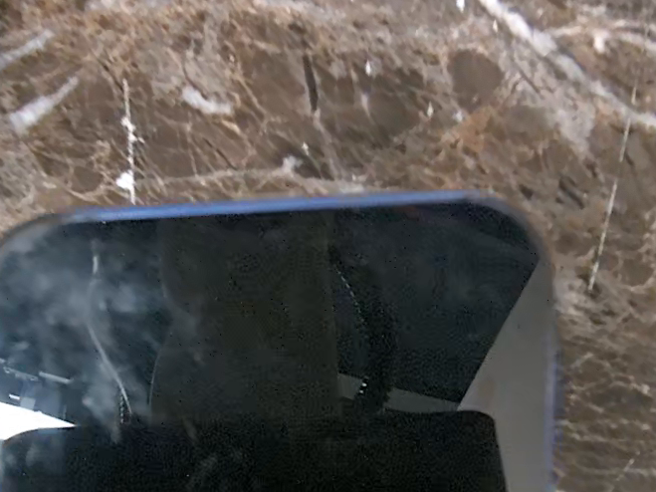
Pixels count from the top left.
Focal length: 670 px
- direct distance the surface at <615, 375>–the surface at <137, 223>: 6.3 inches.
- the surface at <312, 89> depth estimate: 8.0 inches.
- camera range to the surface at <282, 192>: 7.8 inches.
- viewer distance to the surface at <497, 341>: 3.6 inches.
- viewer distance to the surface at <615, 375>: 7.8 inches.
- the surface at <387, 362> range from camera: 3.5 inches.
